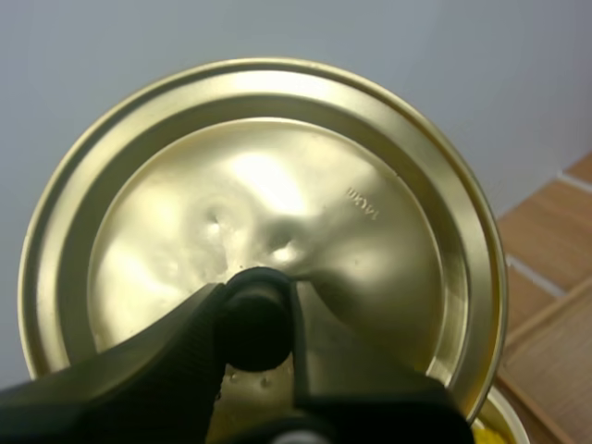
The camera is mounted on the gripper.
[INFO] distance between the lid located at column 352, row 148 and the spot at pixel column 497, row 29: 13.5 inches.
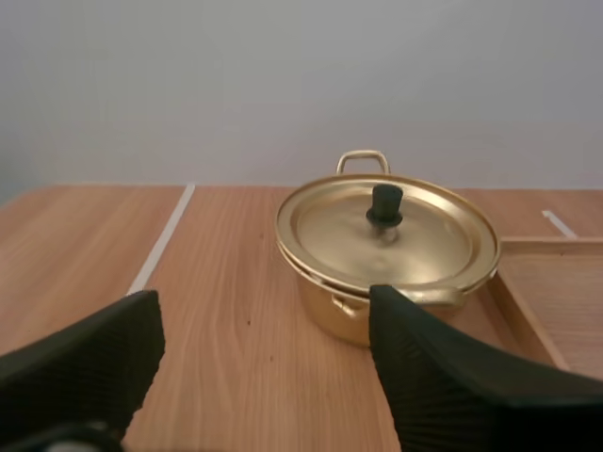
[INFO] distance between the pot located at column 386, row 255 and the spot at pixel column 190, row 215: 10.3 inches.
